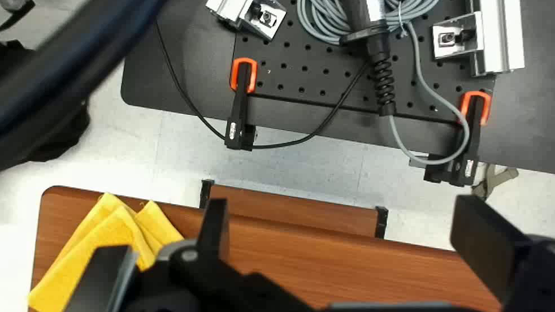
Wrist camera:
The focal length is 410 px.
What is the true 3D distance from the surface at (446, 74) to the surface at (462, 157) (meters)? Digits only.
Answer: 0.093
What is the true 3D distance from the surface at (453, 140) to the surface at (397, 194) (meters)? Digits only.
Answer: 0.699
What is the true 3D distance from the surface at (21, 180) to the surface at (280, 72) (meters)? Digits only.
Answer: 1.075
